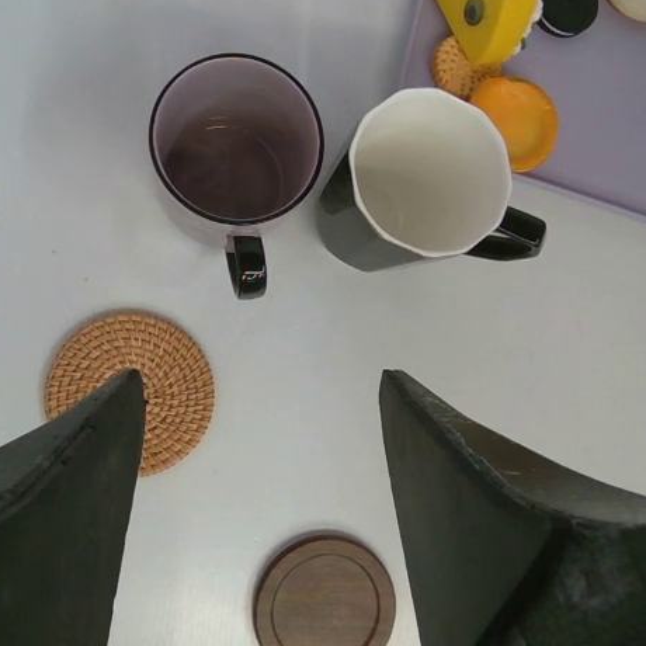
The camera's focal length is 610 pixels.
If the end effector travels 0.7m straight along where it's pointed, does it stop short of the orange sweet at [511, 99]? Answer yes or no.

No.

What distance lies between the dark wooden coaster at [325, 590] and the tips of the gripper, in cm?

Approx. 27.6cm.

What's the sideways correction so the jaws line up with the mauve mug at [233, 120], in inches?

Left 0.7in.

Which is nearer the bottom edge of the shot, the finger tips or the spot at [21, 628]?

The spot at [21, 628].

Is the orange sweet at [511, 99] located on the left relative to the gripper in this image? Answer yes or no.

No.

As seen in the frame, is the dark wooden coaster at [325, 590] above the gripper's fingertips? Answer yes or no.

No.

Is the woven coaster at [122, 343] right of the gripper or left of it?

Left.

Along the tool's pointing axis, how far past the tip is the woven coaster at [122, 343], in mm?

Approx. 137mm.

